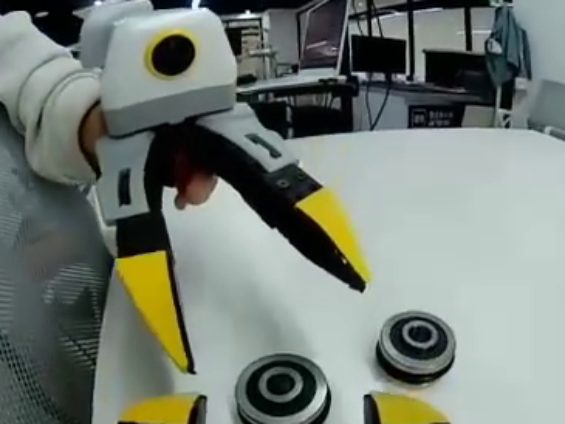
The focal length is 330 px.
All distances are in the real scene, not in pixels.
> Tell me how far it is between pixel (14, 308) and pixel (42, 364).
Estimated: 3.8 centimeters.
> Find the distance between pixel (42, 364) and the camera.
Roughly 14.1 centimeters from the viewpoint.
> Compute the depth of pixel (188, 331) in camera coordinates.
18.7 centimeters or so.
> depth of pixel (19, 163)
20.7 centimeters or so.
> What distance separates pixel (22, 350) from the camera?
The depth is 13.3 centimeters.
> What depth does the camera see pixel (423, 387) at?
The camera is 13.8 centimeters from pixel (423, 387).
